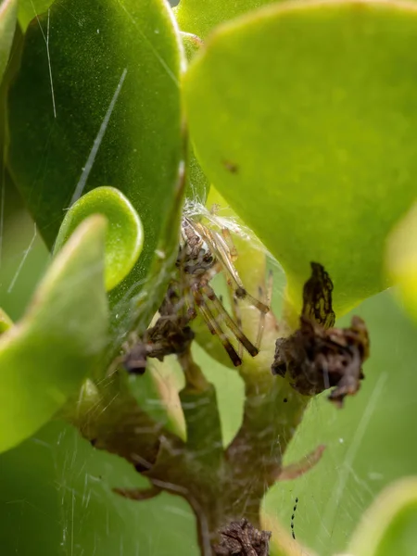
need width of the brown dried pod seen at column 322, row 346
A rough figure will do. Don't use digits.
seven millimetres
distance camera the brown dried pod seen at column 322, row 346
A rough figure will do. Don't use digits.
eighty-five millimetres
